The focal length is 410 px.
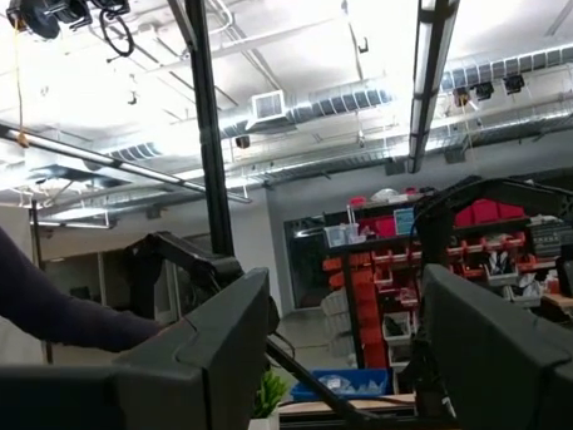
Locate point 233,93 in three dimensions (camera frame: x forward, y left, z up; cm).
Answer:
(408.2, 52.4, 122.0)

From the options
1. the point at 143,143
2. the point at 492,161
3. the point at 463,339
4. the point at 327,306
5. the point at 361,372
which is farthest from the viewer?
the point at 492,161

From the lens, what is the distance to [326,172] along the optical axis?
518.8cm

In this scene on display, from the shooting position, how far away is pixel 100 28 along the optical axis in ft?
9.665

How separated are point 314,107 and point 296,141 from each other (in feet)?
2.760

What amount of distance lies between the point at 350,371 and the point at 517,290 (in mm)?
1097

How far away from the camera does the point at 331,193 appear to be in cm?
518.5

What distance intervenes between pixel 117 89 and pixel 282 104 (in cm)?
152.7

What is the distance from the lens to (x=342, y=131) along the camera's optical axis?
15.713 feet

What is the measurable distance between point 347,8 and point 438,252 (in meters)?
2.904

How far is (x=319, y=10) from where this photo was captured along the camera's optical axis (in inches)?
123.85

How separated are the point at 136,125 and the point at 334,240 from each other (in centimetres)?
256.1

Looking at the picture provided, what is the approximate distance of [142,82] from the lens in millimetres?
3666

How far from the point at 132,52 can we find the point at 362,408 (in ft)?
10.237

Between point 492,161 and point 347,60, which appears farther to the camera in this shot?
point 492,161

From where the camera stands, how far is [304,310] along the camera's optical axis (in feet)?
16.581

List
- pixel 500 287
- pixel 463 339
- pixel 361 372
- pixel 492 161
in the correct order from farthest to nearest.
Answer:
pixel 492 161
pixel 361 372
pixel 500 287
pixel 463 339

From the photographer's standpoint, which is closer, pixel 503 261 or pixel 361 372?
pixel 503 261

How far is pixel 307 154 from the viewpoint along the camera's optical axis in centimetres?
508.7

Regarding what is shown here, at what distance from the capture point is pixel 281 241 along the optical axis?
5.188 m

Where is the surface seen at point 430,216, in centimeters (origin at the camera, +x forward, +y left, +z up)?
(71.1, -25.7, -0.2)

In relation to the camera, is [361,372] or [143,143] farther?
[143,143]

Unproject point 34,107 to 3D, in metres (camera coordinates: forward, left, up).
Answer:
(3.732, 2.279, 0.977)
